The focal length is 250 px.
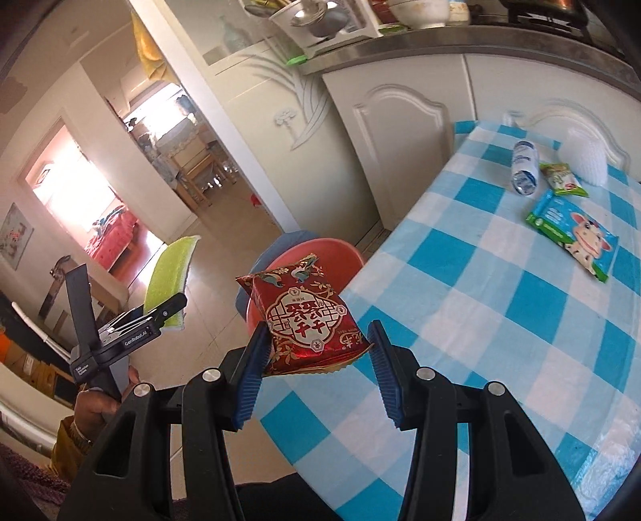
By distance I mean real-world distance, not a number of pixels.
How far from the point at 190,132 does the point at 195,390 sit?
2491mm

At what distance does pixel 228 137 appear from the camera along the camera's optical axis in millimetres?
525

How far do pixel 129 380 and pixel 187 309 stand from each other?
55.32 inches

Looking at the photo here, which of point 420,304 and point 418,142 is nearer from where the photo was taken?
point 420,304

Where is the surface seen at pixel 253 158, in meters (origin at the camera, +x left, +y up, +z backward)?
(0.181, 0.283, -0.593)

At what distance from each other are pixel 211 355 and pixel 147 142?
7.722 feet

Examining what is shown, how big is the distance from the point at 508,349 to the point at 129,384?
1.256ft

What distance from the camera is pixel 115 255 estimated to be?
288.8 centimetres

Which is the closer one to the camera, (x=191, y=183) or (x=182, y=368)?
(x=182, y=368)

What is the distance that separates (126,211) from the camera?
10.735 ft

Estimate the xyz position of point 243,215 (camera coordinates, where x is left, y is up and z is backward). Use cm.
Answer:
(62.4, 39.6, -185.9)

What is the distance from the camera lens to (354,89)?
1.689 ft

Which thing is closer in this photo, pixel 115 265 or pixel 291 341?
pixel 291 341

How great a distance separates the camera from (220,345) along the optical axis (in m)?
1.122

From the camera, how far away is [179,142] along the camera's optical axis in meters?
1.803

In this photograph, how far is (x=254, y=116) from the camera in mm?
569

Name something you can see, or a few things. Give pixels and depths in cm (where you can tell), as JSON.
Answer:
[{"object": "white foam net", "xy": [585, 156]}, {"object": "small green packet", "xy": [561, 180]}, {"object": "plastic bottle", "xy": [524, 168], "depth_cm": 20.2}, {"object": "red snack packet", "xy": [308, 316], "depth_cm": 11.4}, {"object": "blue-checked table", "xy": [500, 320], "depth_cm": 16.7}, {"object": "orange bucket", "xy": [320, 250]}]

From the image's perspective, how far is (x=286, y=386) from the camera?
0.703 feet
